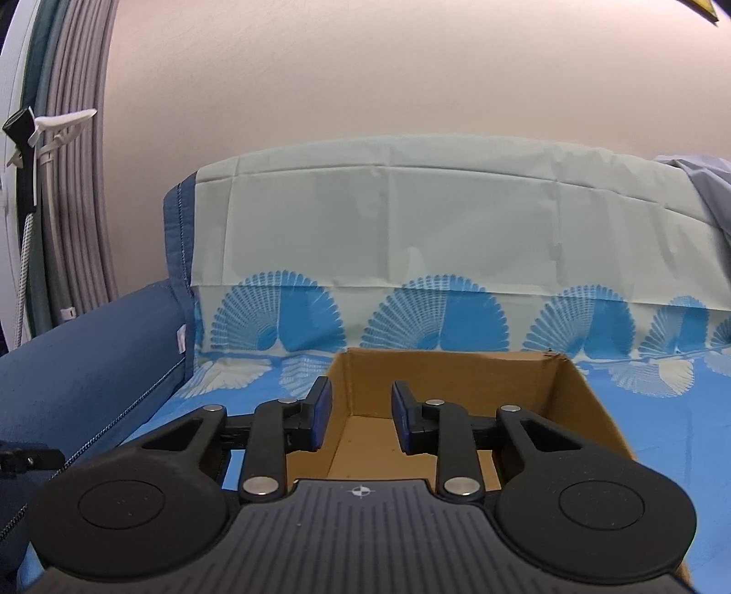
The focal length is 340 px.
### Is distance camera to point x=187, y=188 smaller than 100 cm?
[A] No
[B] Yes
B

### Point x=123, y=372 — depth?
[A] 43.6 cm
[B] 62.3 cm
A

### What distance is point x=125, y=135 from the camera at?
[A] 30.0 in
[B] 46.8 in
A

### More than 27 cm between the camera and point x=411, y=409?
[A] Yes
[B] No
B

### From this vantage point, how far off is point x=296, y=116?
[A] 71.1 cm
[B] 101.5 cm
A

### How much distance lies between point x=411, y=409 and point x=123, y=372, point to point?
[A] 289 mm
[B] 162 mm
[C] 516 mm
C

